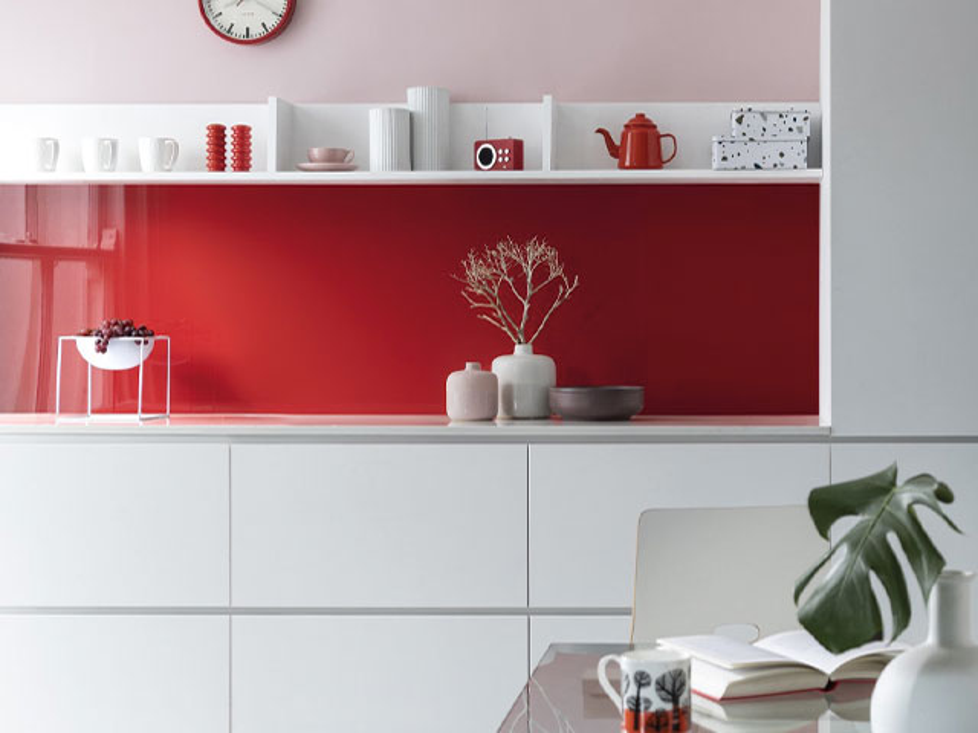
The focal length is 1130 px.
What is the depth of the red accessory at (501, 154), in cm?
334.3
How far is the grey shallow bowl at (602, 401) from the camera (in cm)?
315.8
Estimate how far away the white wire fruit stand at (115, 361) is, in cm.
332.2
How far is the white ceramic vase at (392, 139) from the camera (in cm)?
333.0
